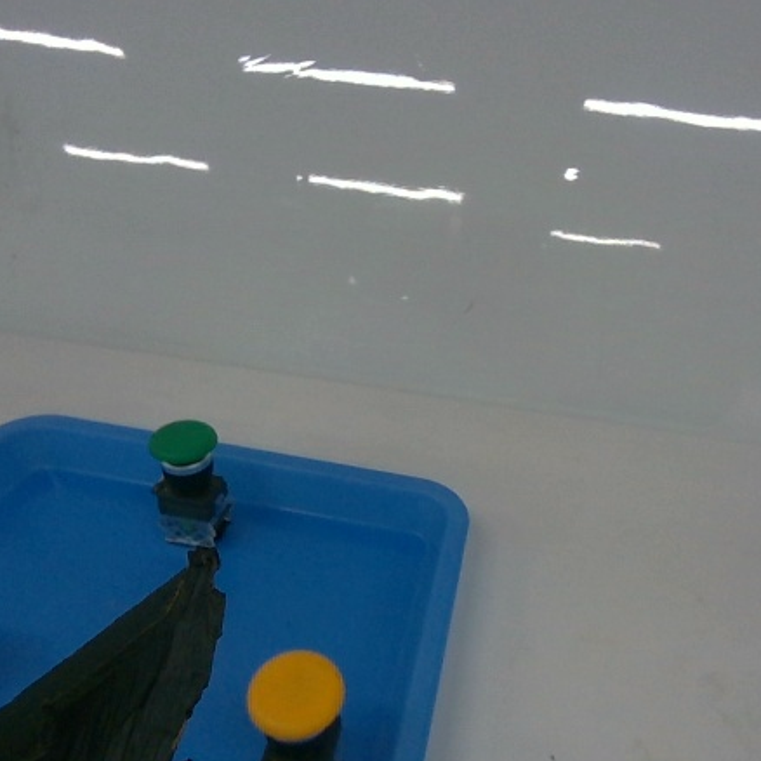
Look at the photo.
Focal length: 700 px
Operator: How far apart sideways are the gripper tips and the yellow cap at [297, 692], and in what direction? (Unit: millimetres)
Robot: Probably 68 mm to the left.
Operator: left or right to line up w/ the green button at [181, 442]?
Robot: Going by the photo, left.
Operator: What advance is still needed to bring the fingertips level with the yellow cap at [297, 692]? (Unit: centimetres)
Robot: About 11.2 cm.
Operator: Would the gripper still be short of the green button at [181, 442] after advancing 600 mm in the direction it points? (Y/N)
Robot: N
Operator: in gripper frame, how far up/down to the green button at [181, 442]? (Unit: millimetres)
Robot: Move 132 mm down.
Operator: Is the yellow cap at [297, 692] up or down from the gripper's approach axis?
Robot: Move down.
